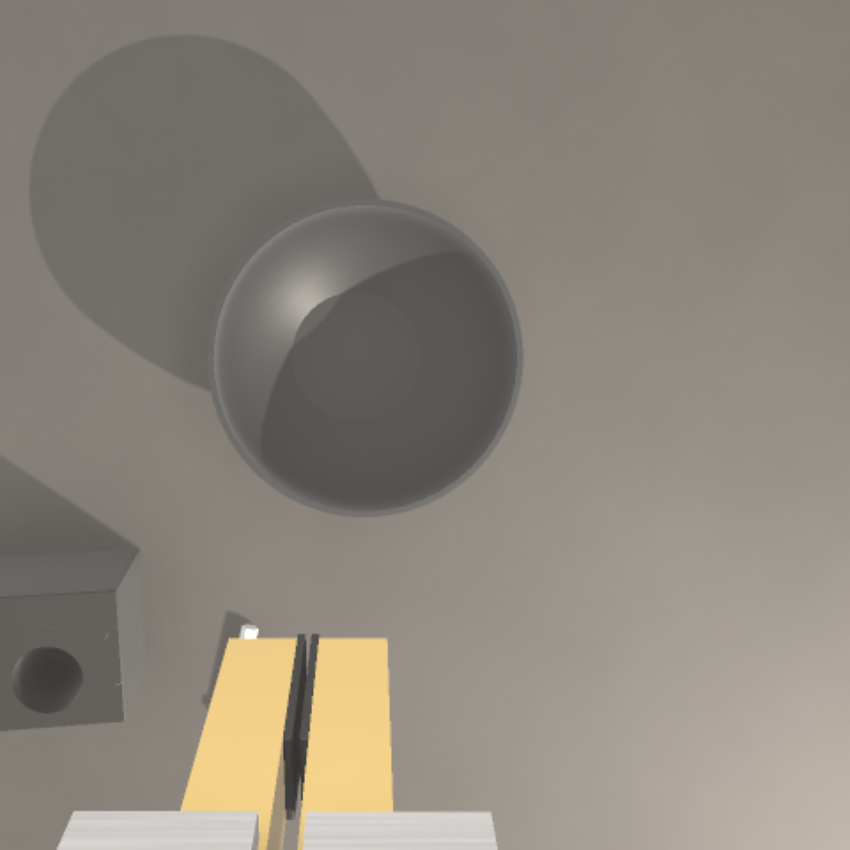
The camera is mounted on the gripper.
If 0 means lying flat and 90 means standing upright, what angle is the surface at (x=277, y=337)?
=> Approx. 39 deg
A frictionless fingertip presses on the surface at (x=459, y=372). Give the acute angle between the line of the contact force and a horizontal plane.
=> Approx. 44 deg
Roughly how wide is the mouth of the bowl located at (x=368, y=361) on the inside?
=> Approx. 11 centimeters
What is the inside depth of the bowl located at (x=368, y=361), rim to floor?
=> Approx. 4 centimeters
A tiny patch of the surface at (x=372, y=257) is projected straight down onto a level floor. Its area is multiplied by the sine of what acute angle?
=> Approx. 46 deg
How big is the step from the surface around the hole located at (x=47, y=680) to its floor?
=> Approx. 4 centimeters
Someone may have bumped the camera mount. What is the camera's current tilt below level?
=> Approx. 78 deg
